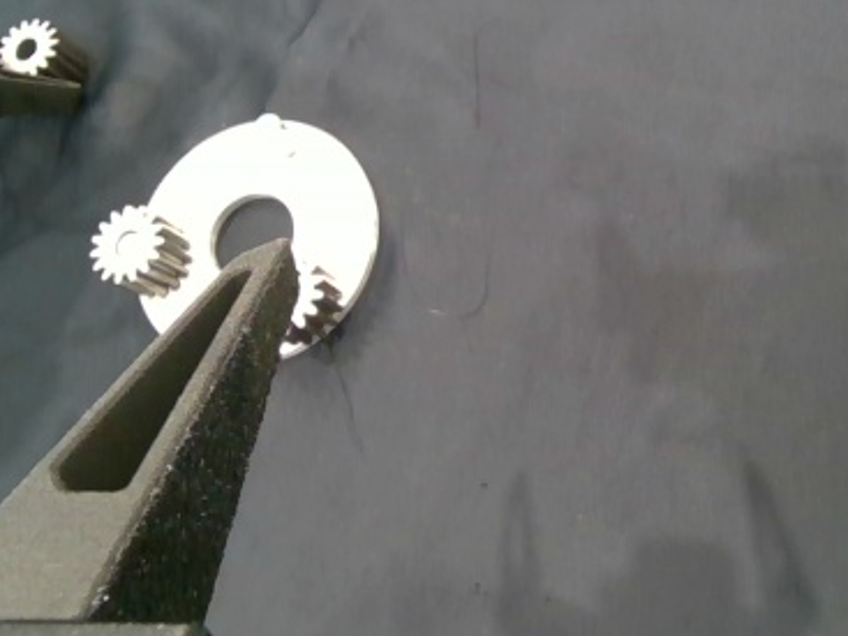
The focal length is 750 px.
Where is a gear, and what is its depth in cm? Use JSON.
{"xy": [139, 253], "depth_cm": 38.3}
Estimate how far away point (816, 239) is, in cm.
35.5
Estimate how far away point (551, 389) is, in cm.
35.9
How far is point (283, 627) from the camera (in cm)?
35.1
